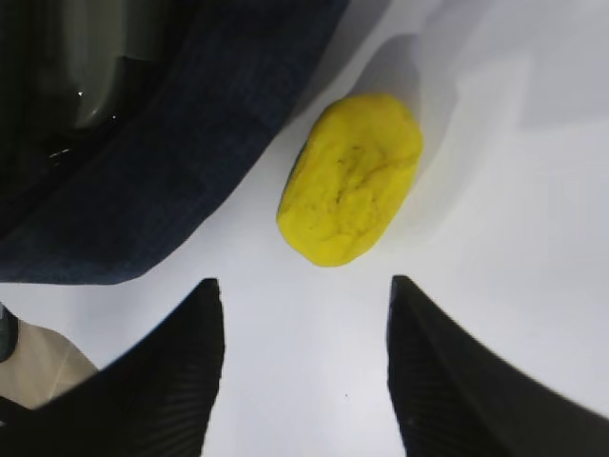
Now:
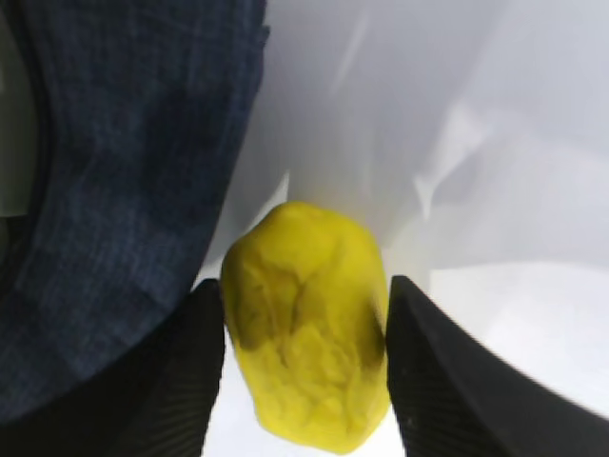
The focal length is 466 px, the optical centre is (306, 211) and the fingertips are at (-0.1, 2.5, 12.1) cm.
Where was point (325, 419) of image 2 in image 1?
[336, 244]
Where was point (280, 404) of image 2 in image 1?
[316, 220]
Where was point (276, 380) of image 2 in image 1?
[324, 206]
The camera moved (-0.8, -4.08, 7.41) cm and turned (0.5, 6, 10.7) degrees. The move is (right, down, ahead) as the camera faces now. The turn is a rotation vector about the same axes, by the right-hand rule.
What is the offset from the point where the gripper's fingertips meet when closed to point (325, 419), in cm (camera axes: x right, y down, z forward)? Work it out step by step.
Match in image 1: (336, 244)
Lens distortion: small
Without the rotation = (336, 244) rotated by (-0.5, -6, -10.7) degrees = (293, 246)
Disparity in y = 246 - 419 = -173 px
Pixels from centre = 246 - 211 = 35 px
Depth = (focal length × move down - pixels from centre × move ahead) / disparity = (466 × (-4.08) - 35 × 7.41) / (-173) = (-1901.28 - 259.35) / (-173) = -2160.63 / (-173) = 12.5 cm
Right of the camera = (x - centre x) × depth / focal length = (325 - 306) × 12.5 / 466 = 0.5 cm
Down from the camera = (y - centre y) × depth / focal length = (419 - 211) × 12.5 / 466 = 5.6 cm
Offset = (right, down, depth) - fingertips = (0.5, 5.6, 12.5) - (-0.1, 2.5, 12.1) = (0.6, 3.1, 0.4) cm
If I closed now, would that point be between the fingertips? no
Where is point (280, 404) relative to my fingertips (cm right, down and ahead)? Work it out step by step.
Match in image 1: (316, 220)
Lens distortion: small
Without the rotation = (316, 220) rotated by (-0.5, -6, -10.7) degrees = (269, 227)
Disparity in y = 227 - 404 = -177 px
Pixels from centre = 227 - 211 = 16 px
Depth = (focal length × move down - pixels from centre × move ahead) / disparity = (466 × (-4.08) - 16 × 7.41) / (-177) = (-1901.28 - 118.56) / (-177) = -2019.84 / (-177) = 11.4 cm
Right of the camera = (x - centre x) × depth / focal length = (280 - 306) × 11.4 / 466 = -0.6 cm
Down from the camera = (y - centre y) × depth / focal length = (404 - 211) × 11.4 / 466 = 4.7 cm
Offset = (right, down, depth) - fingertips = (-0.6, 4.7, 11.4) - (-0.1, 2.5, 12.1) = (-0.5, 2.2, -0.7) cm
If I closed now, would that point be between the fingertips? maybe
